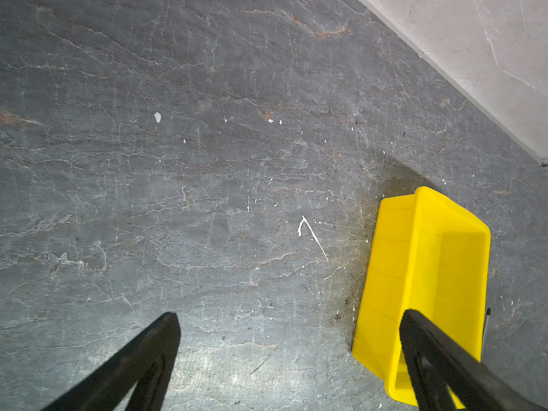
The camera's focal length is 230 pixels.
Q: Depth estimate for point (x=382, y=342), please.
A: 10.7 inches.
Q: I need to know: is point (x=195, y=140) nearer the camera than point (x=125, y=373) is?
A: No.
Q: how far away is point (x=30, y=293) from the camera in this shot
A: 8.2 inches.
